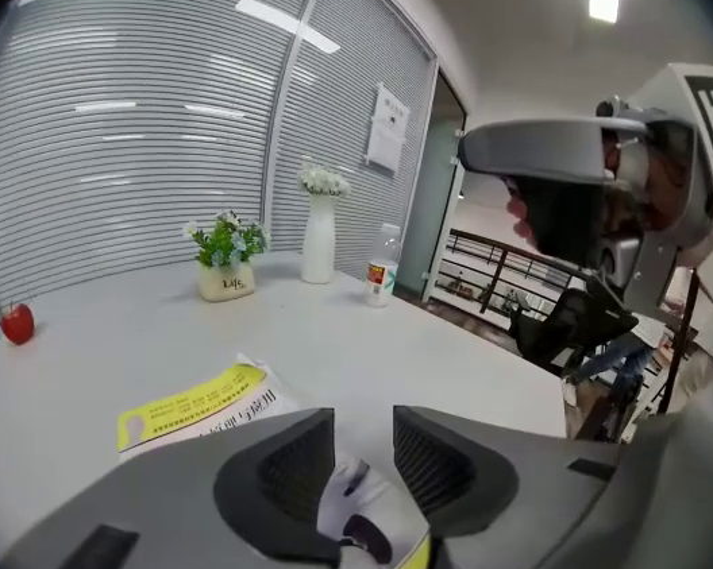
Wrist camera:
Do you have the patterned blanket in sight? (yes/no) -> No
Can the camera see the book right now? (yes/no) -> Yes
